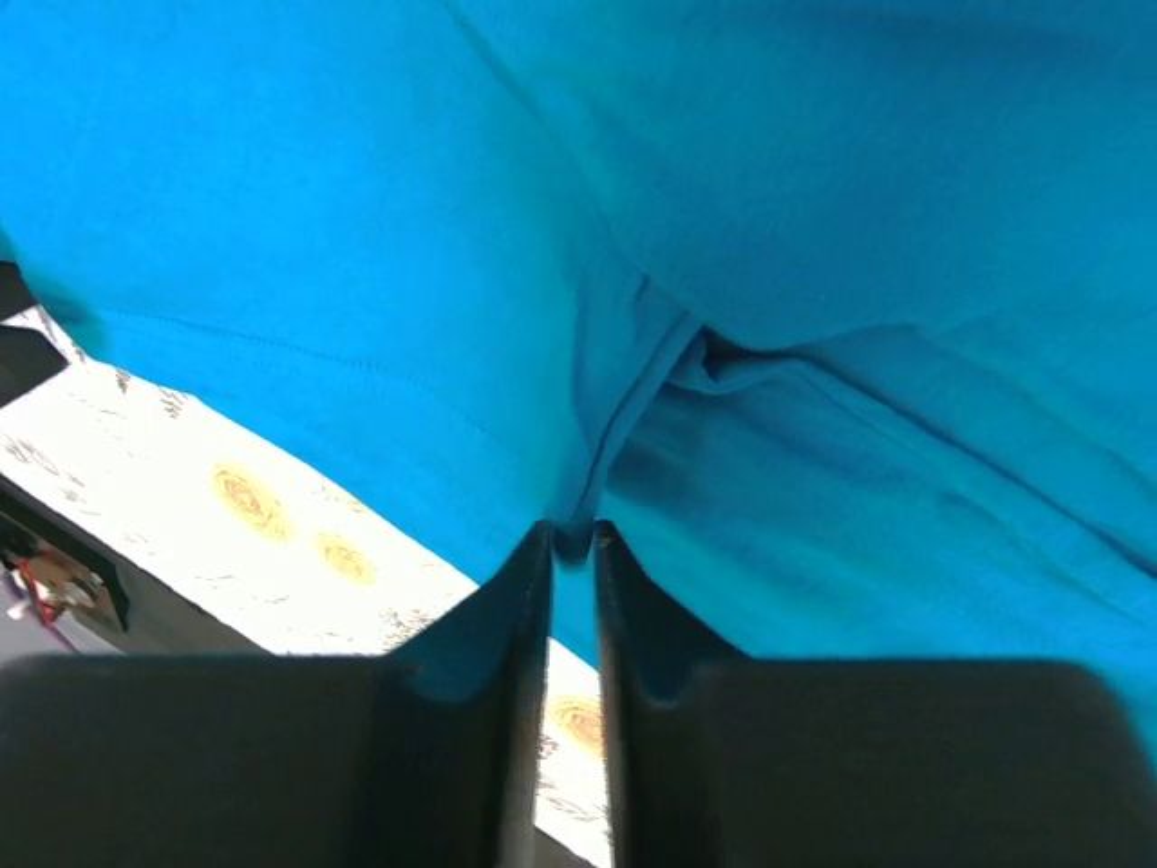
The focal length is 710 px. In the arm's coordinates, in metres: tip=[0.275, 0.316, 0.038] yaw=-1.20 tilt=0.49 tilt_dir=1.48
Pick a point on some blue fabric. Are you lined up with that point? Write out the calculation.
Blue fabric: at (440, 243)
Going straight down, the gripper lands at: (582, 519)
Gap right in the image ≈ -0.037 m
Gap up in the image ≈ 0.052 m
Image right, in the arm's axes = (cos(yaw), sin(yaw)) = (cos(-1.20), sin(-1.20)) = (0.362, -0.932)
Image up, in the arm's axes = (-sin(yaw), cos(yaw)) = (0.932, 0.362)
Move = gap right * image right + gap up * image up = -0.037 * (0.362, -0.932) + 0.052 * (0.932, 0.362) = (0.035, 0.053) m
Goal = tip + move = (0.275, 0.316) + (0.035, 0.053) = (0.310, 0.369) m
Distance to move = sqrt(0.035^2 + 0.053^2) = 0.064 m
Lined up (within 0.02 m)? 0.064 >= 0.02, so no
